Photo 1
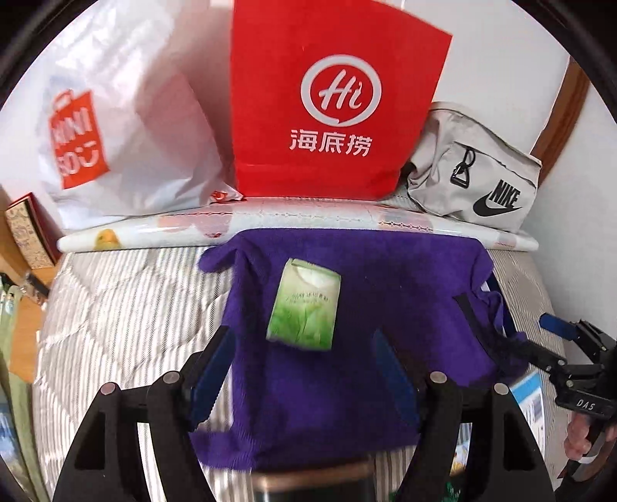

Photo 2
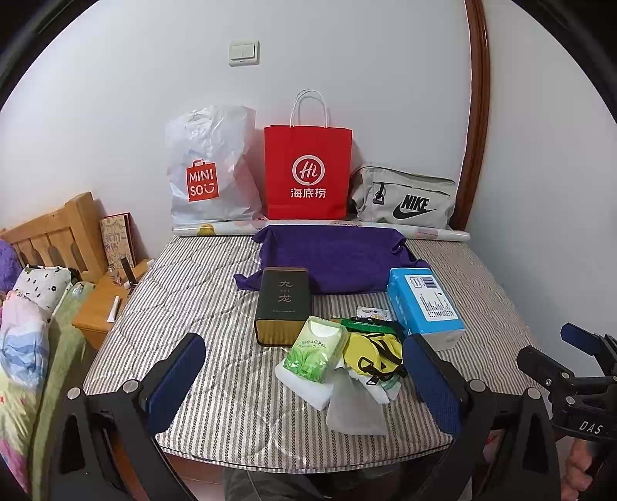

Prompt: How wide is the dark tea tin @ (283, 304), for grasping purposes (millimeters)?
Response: 77

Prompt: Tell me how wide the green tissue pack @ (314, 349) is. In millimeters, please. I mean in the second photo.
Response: 57

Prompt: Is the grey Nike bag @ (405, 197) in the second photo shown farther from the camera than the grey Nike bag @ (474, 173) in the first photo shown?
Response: Yes

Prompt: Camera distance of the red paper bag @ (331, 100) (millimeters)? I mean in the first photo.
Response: 200

